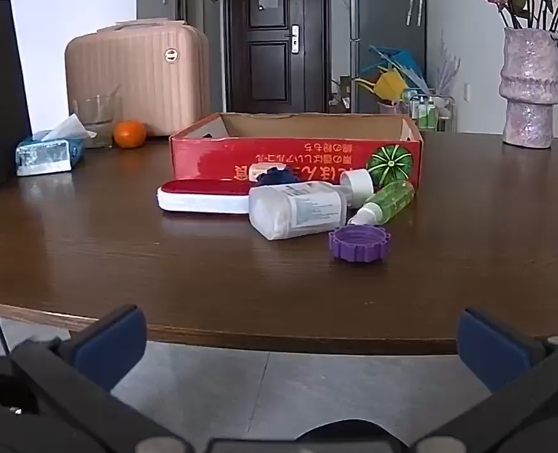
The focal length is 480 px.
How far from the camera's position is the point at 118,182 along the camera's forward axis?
0.669 m

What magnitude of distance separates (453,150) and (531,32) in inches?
11.17

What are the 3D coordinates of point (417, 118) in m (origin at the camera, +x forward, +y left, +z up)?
(2.247, -0.681, 0.529)

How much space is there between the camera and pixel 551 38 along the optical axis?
740 mm

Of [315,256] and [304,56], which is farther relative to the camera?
[304,56]

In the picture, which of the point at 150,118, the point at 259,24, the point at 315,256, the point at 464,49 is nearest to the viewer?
the point at 315,256

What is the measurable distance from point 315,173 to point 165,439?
0.541m

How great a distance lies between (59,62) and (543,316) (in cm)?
343.6

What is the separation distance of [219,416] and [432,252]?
0.974m

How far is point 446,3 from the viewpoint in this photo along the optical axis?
239.6cm

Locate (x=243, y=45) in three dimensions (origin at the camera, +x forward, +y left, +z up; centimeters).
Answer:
(490.7, 40.1, 195.8)

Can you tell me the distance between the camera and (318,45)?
481.4cm

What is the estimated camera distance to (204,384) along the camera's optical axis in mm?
1336

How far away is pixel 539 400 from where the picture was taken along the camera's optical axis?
64 millimetres

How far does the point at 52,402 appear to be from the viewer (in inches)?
2.64

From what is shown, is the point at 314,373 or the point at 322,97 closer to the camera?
the point at 314,373

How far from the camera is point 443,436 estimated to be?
59mm

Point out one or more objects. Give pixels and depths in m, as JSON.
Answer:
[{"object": "dark wooden table", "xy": [206, 280], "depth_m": 0.391}, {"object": "red cardboard box", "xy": [296, 145], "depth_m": 0.579}, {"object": "red-and-white case", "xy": [203, 197], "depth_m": 0.524}, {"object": "tape roll", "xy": [358, 184], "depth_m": 0.519}, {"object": "green bottle", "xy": [386, 203], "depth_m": 0.487}, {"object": "purple ridged lid", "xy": [360, 245], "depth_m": 0.399}]
